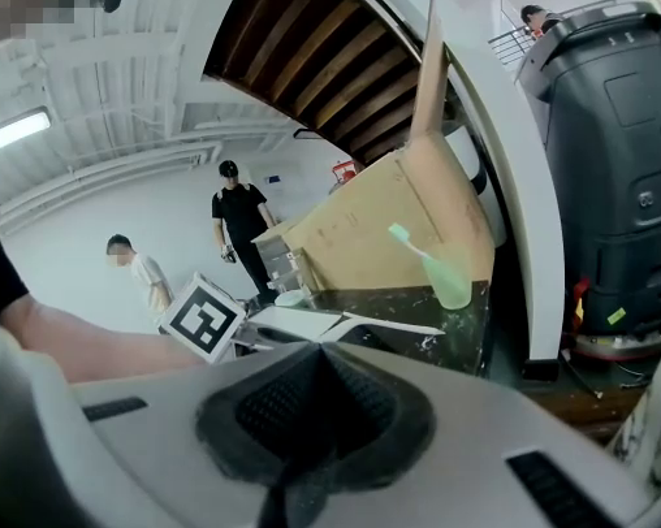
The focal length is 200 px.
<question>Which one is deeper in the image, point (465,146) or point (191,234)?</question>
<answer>Probably point (191,234).</answer>
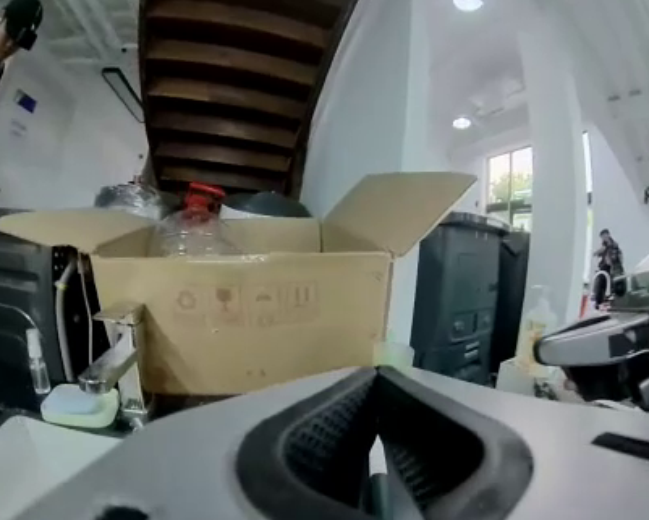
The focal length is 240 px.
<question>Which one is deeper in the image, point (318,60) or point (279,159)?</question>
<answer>Probably point (279,159).</answer>
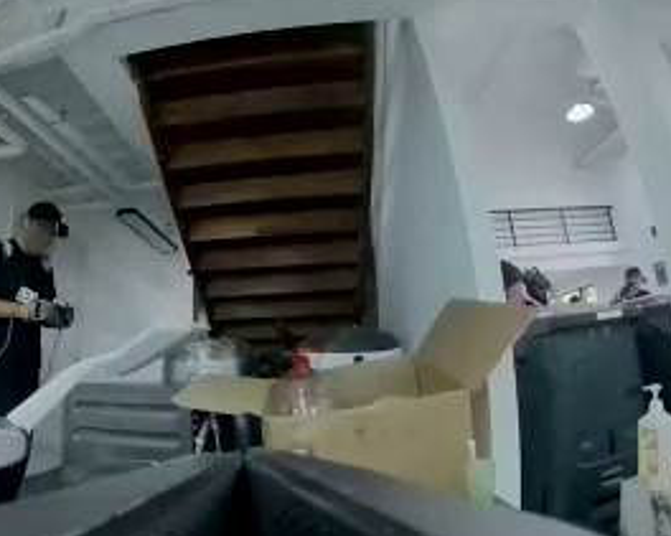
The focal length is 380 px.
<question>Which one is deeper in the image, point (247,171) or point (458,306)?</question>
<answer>Probably point (247,171).</answer>
